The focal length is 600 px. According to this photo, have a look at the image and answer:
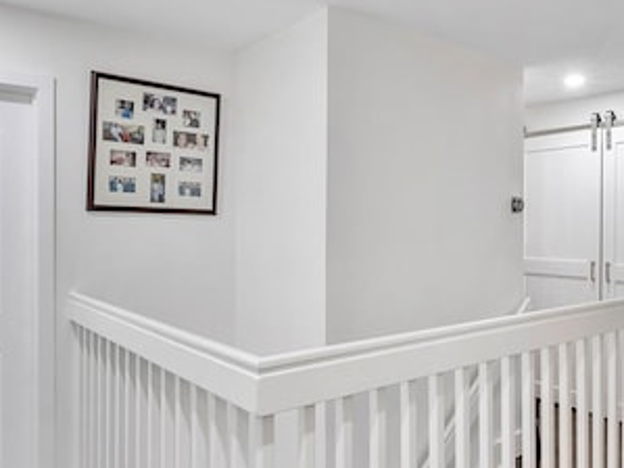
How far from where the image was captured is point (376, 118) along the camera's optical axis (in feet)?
8.92

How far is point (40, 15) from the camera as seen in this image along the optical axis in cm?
275

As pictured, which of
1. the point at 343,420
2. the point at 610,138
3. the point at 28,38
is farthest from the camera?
the point at 610,138

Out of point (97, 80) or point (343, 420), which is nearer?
point (343, 420)

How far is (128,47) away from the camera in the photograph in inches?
117

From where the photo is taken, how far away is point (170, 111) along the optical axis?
307cm

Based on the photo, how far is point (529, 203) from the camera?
14.7ft

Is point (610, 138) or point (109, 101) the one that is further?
point (610, 138)

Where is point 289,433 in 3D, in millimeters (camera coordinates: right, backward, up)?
(-90, -2681, -880)

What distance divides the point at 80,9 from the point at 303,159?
1.18m

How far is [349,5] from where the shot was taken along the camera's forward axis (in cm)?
255

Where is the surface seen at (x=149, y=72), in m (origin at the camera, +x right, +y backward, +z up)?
(-0.79, -3.02, 0.81)

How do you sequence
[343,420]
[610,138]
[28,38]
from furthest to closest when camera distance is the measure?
[610,138], [28,38], [343,420]

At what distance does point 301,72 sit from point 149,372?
150 centimetres

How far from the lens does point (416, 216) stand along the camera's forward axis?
2862 mm

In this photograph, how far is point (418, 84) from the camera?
2882mm

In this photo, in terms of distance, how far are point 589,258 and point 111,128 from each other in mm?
3198

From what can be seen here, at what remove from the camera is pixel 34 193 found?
9.00ft

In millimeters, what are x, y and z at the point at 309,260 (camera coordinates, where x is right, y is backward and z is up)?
(1, -2659, -113)

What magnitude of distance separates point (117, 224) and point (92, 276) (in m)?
0.27

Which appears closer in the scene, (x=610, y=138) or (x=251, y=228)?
(x=251, y=228)

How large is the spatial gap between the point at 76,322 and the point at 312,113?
135cm

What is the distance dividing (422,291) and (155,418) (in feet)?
4.73
